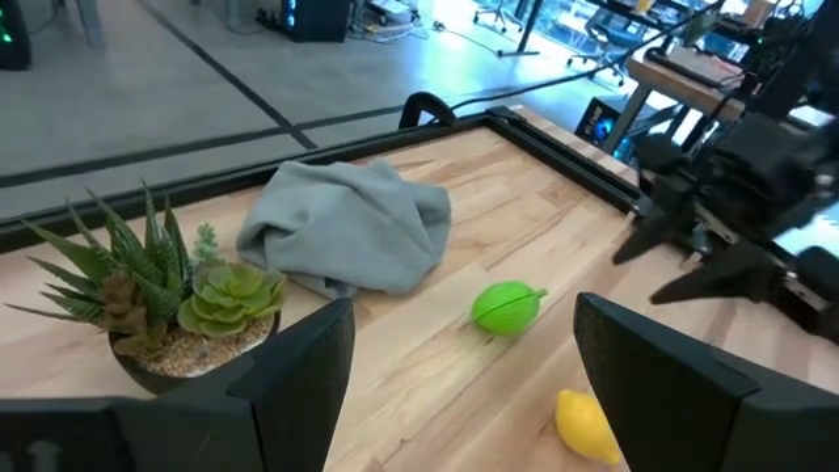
Q1. If a gripper meant to grasp the leftmost of the green fruit near (505, 307) or the potted plant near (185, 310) in the image slipped onto the other one, which did it end up grasping?
A1. the green fruit

Q2. If a depth map placed the green fruit near (505, 307) at the distance where the potted plant really is, would the mapped distance for the green fruit near (505, 307) be too high or too low?
A2. too low

Q3. If the image were spun a whole turn in its own plane, would the potted plant lie to the right or left of the green fruit near (505, 307)?
A3. left

Q4. Which of the image's two halves, left or right, should you print if you want the yellow fruit near (584, 430) out of the print?
A4. left

Q5. Should the photographer's focus distance for the potted plant be set nearer or farther compared with that for the green fruit near (505, 307)?
A5. nearer

Q6. When packing a bag, which of the grey cloth near (348, 227) or the green fruit near (505, 307) is the bulkier item to fit in?
A6. the grey cloth

